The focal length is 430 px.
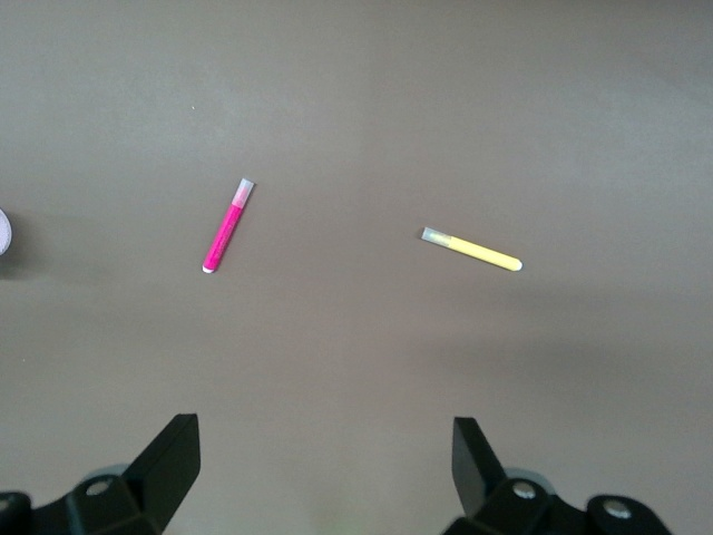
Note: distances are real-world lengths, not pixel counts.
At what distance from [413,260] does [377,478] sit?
328 millimetres

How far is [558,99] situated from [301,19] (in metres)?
0.326

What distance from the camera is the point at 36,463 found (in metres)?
0.642

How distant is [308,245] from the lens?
1.858 feet

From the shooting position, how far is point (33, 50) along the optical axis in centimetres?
53.1

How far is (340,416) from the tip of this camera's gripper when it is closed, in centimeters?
47.2

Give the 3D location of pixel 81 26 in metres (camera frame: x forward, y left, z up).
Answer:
(0.524, 0.340, 0.298)

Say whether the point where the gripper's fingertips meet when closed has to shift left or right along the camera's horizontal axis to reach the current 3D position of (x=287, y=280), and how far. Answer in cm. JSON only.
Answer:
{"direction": "left", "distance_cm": 8.4}

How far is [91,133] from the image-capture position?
0.547 meters

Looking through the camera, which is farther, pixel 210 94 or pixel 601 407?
pixel 601 407

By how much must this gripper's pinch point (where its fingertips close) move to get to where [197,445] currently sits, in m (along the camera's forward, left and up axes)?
(-0.011, 0.047, -0.003)

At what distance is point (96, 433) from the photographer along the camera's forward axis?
24.75 inches

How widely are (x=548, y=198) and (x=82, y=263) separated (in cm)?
62.2

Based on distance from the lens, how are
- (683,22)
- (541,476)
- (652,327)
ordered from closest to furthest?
1. (683,22)
2. (652,327)
3. (541,476)

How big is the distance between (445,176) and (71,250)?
1.661ft

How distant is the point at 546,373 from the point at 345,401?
0.279 m

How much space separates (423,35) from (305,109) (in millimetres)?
167

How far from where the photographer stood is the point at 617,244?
0.552 meters

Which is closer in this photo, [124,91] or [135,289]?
[124,91]

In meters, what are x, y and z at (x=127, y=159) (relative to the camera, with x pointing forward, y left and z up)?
(0.552, 0.299, 0.141)

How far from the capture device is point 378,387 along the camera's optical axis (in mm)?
601

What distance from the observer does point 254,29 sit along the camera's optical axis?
51.8 centimetres

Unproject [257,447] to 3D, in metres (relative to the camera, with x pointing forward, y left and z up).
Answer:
(0.625, 0.148, -0.260)

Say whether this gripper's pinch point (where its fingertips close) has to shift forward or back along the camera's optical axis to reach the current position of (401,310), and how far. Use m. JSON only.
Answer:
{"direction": "forward", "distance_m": 0.415}

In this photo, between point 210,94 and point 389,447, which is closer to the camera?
point 210,94

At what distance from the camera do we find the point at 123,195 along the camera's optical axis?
0.561 metres

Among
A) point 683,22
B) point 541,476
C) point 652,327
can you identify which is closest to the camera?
point 683,22
